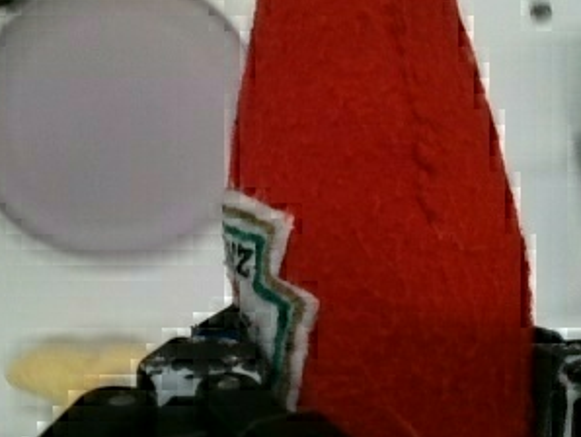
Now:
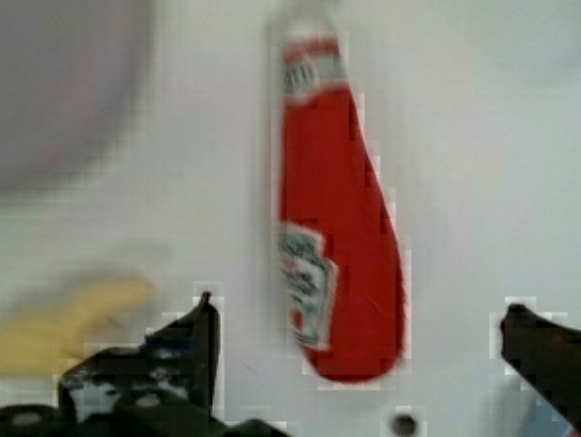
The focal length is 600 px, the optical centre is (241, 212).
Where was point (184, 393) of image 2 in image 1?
on the gripper
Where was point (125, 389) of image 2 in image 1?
on the gripper
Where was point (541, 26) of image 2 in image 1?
out of view
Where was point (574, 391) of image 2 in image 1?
on the gripper
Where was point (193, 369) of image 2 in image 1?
on the gripper
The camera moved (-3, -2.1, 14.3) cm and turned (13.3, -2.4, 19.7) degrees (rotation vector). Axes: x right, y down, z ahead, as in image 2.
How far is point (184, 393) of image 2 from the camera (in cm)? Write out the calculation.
Same point in image 1: it moves with the camera, so can't triangulate
Estimated depth ≈ 10.9 cm
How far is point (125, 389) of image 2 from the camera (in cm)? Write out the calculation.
Same point in image 1: it moves with the camera, so can't triangulate
Estimated depth ≈ 10.6 cm
